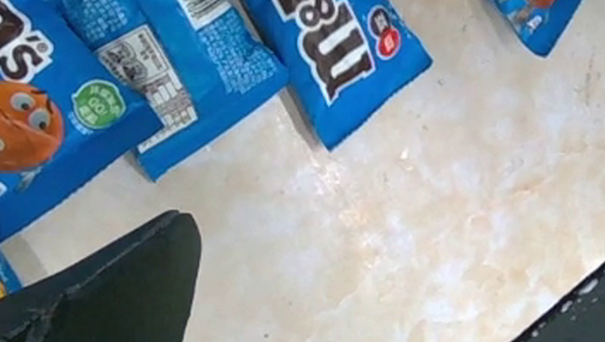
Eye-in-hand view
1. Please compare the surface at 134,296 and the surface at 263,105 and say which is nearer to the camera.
surface at 134,296
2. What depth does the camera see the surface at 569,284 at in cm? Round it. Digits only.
38
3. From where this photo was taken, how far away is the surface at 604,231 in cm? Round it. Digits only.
39
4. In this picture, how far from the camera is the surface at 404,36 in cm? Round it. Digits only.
31
